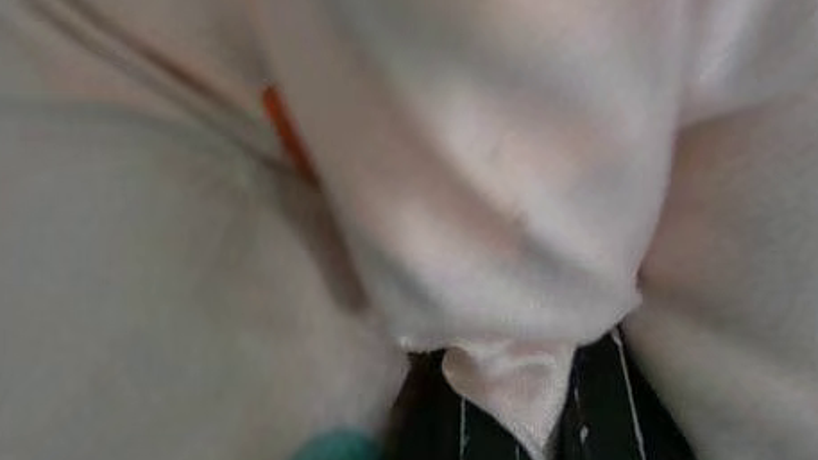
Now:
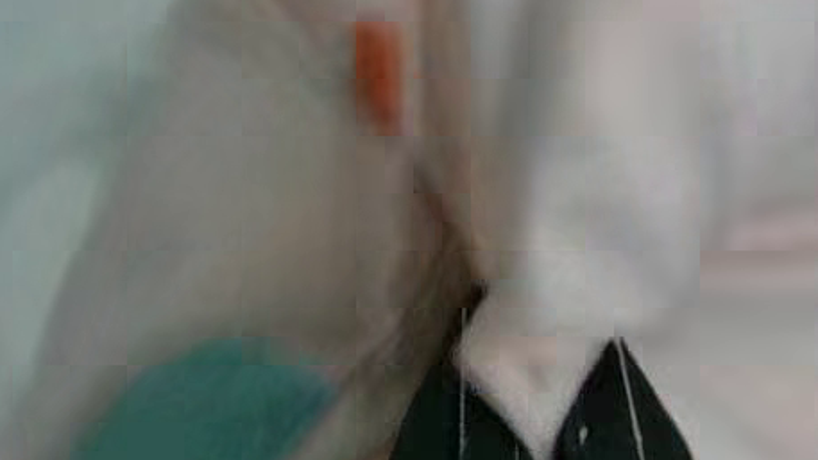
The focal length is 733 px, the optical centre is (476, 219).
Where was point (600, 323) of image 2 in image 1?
moved
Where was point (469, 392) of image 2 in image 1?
moved
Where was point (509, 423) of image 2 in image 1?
moved
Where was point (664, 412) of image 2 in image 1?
on the gripper
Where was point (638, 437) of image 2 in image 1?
on the gripper
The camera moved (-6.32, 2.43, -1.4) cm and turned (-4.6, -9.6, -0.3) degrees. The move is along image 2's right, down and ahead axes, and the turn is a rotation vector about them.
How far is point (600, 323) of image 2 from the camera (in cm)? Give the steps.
Match in image 1: it moved, so can't triangulate
Depth by eye ≈ 7.6 cm
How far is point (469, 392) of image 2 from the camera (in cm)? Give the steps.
Match in image 1: it moved, so can't triangulate
Depth by eye ≈ 7.6 cm
